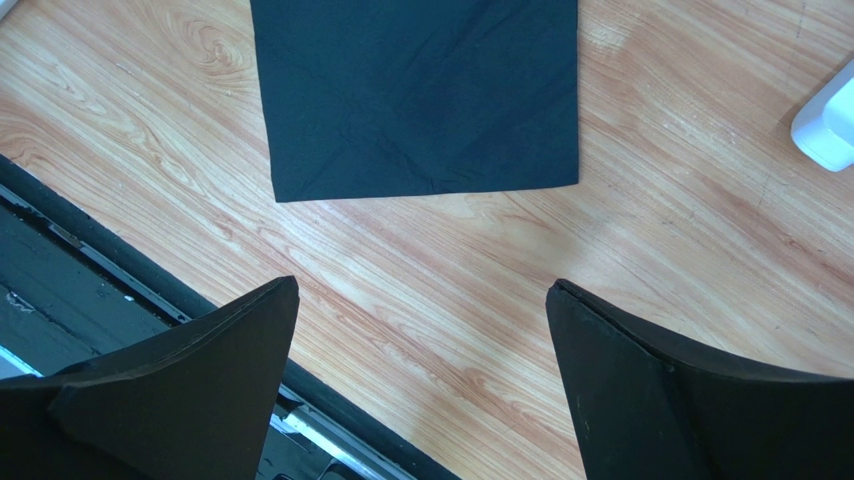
Right or left: which direction should I push the black rail near column 121, row 270 to close its gap with the photo's centre line?
Answer:
right
Shifting the gripper to the camera's left: is that moving closer to the black rail near column 121, row 270?
Answer:
yes
